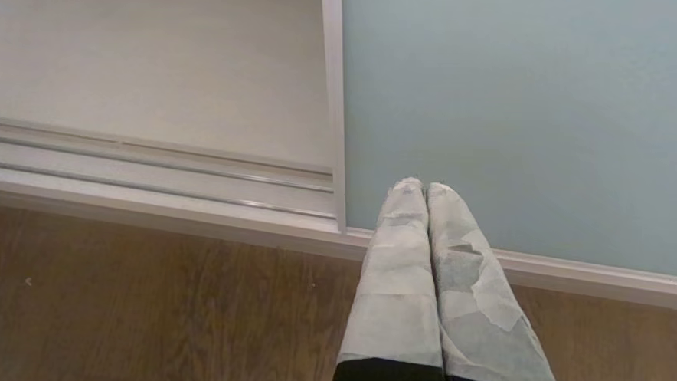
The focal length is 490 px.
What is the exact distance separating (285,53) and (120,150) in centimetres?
30.9

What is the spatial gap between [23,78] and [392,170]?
2.181ft

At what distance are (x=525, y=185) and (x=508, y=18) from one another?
228 millimetres

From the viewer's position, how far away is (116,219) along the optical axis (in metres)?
0.797

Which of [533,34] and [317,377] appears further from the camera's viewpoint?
[317,377]

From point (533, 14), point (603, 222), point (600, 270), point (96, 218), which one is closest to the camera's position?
point (533, 14)

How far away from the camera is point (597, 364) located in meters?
0.690

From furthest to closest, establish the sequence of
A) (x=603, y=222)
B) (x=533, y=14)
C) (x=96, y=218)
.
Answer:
(x=96, y=218) > (x=603, y=222) > (x=533, y=14)

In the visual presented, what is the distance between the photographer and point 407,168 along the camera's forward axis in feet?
1.715

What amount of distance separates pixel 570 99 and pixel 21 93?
823 mm

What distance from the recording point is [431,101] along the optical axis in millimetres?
422

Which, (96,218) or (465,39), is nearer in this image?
(465,39)

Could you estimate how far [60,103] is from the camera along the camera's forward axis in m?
0.819

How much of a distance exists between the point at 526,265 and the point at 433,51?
425 millimetres

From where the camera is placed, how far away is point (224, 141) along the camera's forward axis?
0.785 meters

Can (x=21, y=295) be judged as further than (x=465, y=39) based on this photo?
Yes

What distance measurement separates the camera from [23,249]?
0.785m

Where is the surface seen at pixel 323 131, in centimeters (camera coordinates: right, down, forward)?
(-2.1, -9.1, 77.8)

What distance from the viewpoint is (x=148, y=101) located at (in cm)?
81.9

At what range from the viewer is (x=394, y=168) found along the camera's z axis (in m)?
0.529

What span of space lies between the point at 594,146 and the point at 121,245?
684 mm

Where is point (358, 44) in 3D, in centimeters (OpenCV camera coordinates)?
(1.6, -11.1, 38.0)

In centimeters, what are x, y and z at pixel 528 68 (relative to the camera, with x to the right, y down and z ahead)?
(14.4, -9.2, 36.7)
